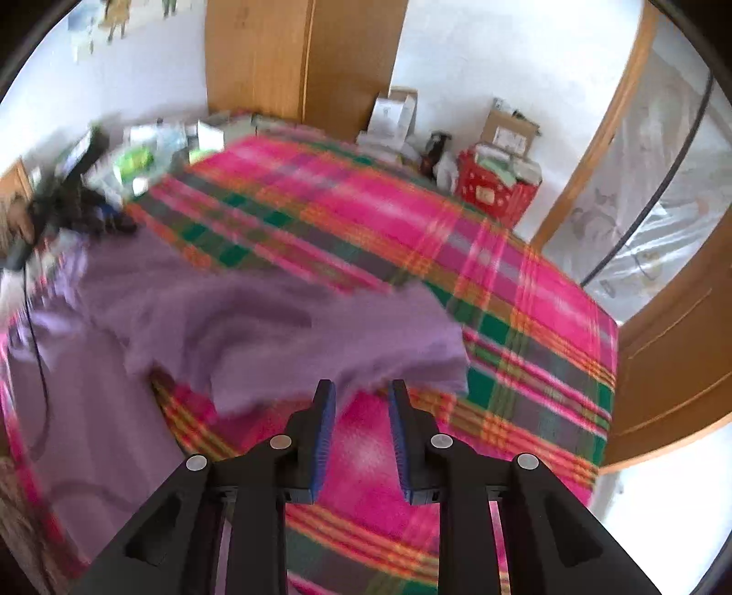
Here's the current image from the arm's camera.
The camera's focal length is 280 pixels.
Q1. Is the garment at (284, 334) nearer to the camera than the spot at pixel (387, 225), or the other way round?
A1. garment at (284, 334)

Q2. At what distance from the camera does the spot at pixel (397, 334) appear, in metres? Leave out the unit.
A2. 0.219

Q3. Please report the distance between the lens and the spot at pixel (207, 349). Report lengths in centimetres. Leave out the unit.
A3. 20.2

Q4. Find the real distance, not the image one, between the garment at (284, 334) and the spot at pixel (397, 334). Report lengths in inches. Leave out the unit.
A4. 3.6

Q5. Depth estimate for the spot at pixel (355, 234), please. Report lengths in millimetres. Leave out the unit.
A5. 327

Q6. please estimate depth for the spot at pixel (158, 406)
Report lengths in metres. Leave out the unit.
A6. 0.187

